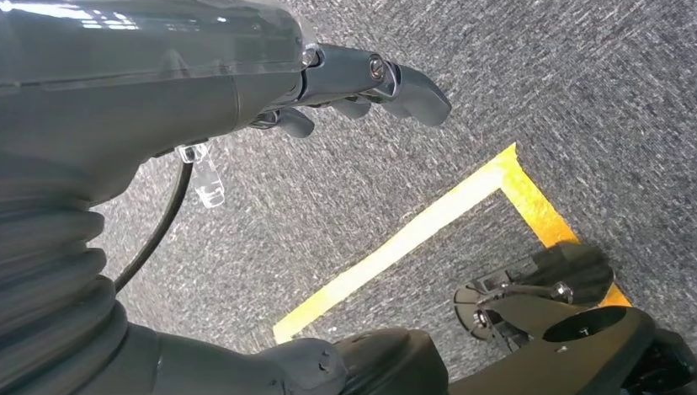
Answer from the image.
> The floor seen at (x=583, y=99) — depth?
Roughly 41.0 cm from the viewpoint.
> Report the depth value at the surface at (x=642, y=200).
That's 39.0 cm.
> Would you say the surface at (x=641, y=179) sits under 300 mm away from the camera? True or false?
false
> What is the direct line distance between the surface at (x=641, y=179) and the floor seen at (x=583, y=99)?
Around 10.8 cm, point to point.
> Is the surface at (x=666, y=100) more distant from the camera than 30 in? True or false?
false
